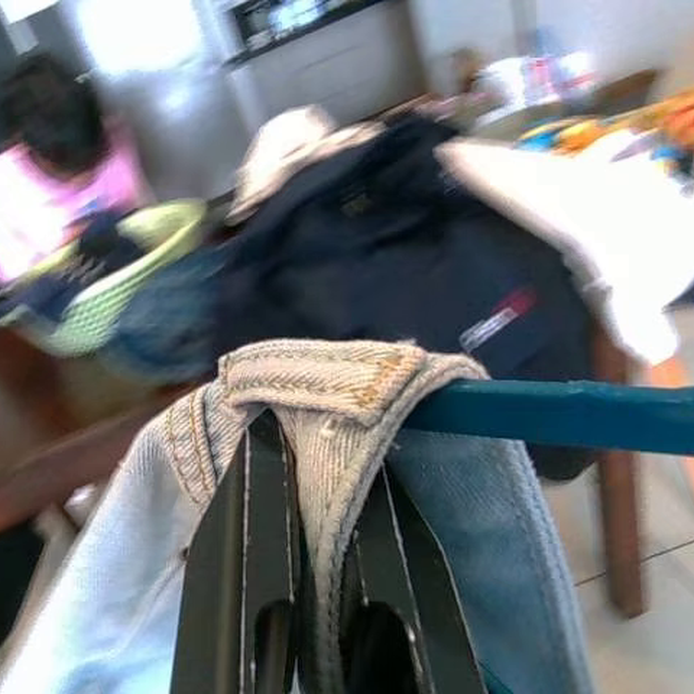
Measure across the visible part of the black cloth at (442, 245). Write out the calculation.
Actual size ≈ 24.7 cm
Edge pixels: (244, 229), (558, 255)
Apparent size = √((558 − 244)² + (255 − 229)²) = 315 px
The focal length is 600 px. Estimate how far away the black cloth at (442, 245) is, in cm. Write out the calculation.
Distance from the camera = focal length × actual size / apparent size = 600 × 24.7 / 315 = 47.0 cm
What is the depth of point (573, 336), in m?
0.460
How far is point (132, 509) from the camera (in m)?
0.130
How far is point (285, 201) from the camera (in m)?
0.480
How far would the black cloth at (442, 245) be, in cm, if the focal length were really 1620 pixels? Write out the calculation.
Distance from the camera = focal length × actual size / apparent size = 1620 × 24.7 / 315 = 127.0 cm
